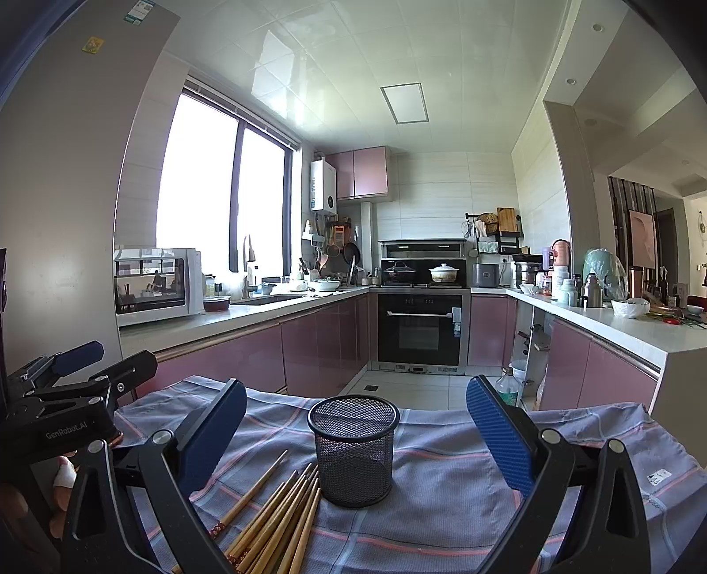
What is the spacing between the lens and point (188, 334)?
69.5 centimetres

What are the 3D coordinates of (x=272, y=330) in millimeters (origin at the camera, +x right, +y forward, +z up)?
(-354, 1126, -103)

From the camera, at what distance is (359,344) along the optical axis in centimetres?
234.3

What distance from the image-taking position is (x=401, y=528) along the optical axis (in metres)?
0.189

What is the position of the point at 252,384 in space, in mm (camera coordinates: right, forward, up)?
(-403, 975, -307)

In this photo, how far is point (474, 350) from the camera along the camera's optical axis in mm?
2244

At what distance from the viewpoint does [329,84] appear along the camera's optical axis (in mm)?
1459

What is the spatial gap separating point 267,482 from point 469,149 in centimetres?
322.2

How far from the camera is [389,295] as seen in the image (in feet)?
8.008

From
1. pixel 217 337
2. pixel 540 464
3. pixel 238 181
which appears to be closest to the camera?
pixel 540 464

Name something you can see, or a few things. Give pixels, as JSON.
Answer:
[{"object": "black wire-mesh cup", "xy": [354, 451]}]

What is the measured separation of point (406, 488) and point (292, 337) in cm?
109.6

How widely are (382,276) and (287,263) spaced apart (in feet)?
3.153

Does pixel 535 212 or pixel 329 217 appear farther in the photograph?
pixel 329 217

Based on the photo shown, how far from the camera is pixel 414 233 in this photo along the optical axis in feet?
9.278

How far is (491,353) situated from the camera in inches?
86.36

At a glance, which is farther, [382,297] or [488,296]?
[382,297]

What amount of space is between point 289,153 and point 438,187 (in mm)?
1618
